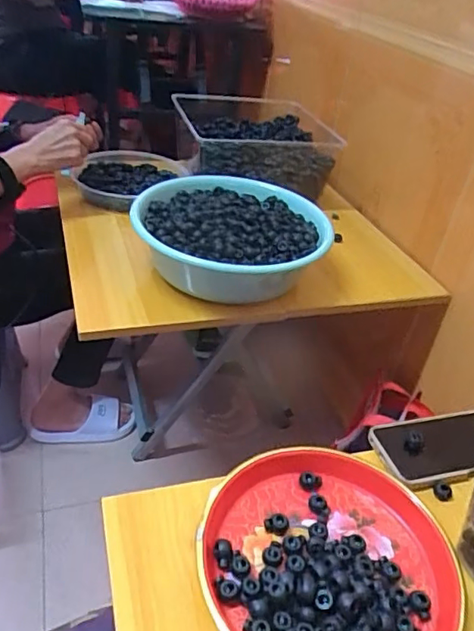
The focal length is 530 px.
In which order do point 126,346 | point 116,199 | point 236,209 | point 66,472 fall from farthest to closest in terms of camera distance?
point 126,346 > point 66,472 > point 116,199 > point 236,209

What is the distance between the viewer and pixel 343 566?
0.457 meters

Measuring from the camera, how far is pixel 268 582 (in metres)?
0.442

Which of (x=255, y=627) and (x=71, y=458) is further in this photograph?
(x=71, y=458)

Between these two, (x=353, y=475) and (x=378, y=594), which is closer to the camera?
(x=378, y=594)

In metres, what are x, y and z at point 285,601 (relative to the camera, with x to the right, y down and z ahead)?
(0.038, 0.226, 0.429)

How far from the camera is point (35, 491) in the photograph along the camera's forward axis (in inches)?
39.15

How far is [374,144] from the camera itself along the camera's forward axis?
922mm

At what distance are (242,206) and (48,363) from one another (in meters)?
0.683

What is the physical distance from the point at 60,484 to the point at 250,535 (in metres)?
0.648

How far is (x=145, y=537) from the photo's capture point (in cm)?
47.5

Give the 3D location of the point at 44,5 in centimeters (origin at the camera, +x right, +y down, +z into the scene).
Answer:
(-34.6, -55.7, 94.0)

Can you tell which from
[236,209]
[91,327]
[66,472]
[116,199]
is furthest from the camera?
[66,472]

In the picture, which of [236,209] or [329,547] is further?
[236,209]

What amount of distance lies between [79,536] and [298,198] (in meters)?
0.706

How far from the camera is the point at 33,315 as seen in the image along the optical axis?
0.955 meters

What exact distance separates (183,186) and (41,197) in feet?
1.867

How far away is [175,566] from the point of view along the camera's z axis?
1.514ft

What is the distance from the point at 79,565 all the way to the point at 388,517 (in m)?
0.651

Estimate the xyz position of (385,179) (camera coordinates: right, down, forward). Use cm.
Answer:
(26.7, -24.5, 96.1)

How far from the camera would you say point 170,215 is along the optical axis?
0.757 m

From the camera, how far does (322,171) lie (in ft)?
3.111

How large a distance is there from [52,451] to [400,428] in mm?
742
